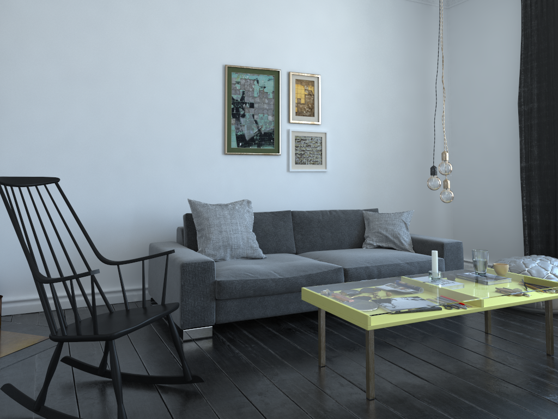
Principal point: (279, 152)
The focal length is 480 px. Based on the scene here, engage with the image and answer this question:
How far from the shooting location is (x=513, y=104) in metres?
4.79

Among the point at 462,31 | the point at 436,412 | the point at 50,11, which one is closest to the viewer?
the point at 436,412

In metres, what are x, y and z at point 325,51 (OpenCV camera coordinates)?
(0.46, -1.02, 4.84)

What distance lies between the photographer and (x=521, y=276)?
878 cm

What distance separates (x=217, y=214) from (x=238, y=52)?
1601 mm

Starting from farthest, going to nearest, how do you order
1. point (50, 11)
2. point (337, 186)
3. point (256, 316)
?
point (337, 186)
point (50, 11)
point (256, 316)

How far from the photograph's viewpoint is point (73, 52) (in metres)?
3.81

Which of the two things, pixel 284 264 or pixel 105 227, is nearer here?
pixel 284 264

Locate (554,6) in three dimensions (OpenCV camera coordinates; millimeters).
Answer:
(2451, -1292, 4270)

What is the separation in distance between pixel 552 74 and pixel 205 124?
10.3 feet

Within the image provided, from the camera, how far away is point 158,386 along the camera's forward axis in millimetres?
2300

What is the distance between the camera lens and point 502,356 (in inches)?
106

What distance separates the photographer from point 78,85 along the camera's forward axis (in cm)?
381

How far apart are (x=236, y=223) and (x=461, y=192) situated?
115 inches

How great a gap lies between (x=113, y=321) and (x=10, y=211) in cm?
67

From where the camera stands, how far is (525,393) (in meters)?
2.23

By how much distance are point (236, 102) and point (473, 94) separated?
8.74 feet

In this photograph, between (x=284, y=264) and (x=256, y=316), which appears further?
(x=284, y=264)

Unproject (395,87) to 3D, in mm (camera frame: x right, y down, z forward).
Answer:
(1264, -702, 5213)

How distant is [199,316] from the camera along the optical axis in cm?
297

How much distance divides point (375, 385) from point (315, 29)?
3.43m

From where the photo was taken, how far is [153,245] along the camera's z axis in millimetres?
3704

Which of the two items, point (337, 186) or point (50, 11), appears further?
point (337, 186)
